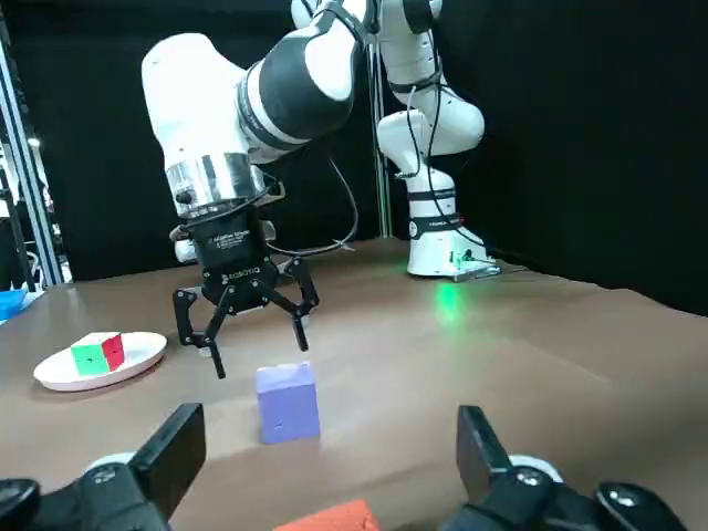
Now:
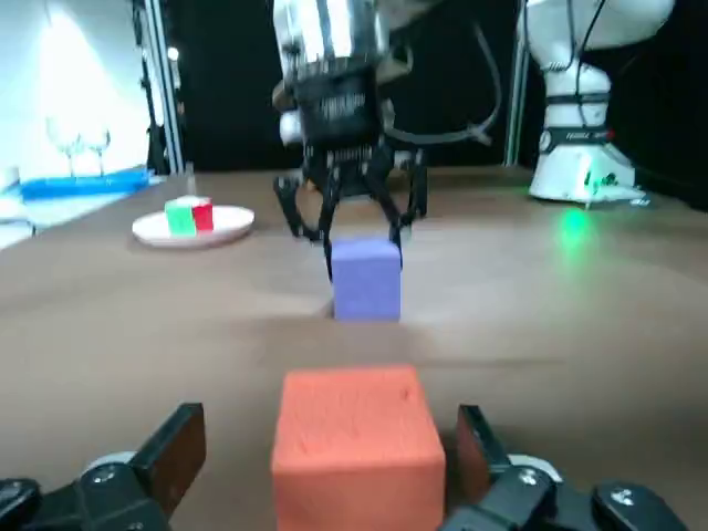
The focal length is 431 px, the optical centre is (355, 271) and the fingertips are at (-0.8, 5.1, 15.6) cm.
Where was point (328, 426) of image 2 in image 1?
out of view
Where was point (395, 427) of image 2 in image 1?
out of view
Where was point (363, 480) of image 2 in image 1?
out of view
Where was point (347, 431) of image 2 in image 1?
out of view
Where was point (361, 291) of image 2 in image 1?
[285, 417]
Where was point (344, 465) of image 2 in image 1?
out of view
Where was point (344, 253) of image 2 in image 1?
[267, 387]
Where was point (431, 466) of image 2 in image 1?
out of view
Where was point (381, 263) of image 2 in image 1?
[298, 392]
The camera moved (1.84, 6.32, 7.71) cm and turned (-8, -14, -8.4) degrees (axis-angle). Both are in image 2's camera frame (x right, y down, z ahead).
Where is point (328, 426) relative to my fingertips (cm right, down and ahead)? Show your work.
Same point in image 1: out of view, so can't triangulate
Depth by eye: about 16.6 cm
Right of the camera = (x - centre x) * depth / focal length = (328 - 355) * 16.6 / 431 = -1.0 cm
Down from the camera = (y - centre y) * depth / focal length = (426 - 271) * 16.6 / 431 = 6.0 cm
From the fingertips = (right, down, depth) - fingertips = (-1.0, 6.0, 16.6) - (-0.8, 5.1, 15.6) = (-0.2, 0.9, 1.0) cm
If I closed now, would that point be between the fingertips? maybe
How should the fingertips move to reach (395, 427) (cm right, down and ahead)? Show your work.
Same point in image 1: out of view, so can't triangulate
Depth by eye: about 16.5 cm
Right of the camera = (x - centre x) * depth / focal length = (395 - 355) * 16.5 / 431 = 1.5 cm
Down from the camera = (y - centre y) * depth / focal length = (427 - 271) * 16.5 / 431 = 6.0 cm
From the fingertips = (right, down, depth) - fingertips = (1.5, 6.0, 16.5) - (-0.8, 5.1, 15.6) = (2.3, 0.9, 0.9) cm
If I closed now, would that point be between the fingertips? maybe
